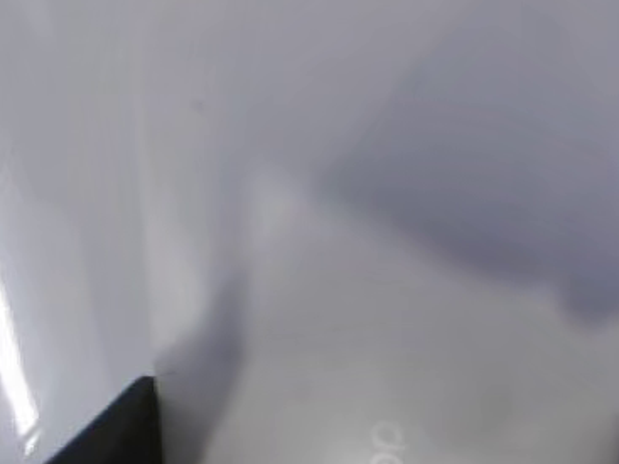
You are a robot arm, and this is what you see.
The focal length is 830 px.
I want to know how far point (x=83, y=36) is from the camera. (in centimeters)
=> 14.9 cm.
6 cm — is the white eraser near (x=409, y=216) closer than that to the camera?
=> Nope.
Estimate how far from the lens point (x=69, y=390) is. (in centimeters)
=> 18.3 cm.
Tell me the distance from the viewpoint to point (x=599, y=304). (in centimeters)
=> 9.6 cm.
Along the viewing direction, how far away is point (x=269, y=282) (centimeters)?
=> 9.9 cm.
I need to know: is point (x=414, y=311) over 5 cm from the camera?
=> Yep.
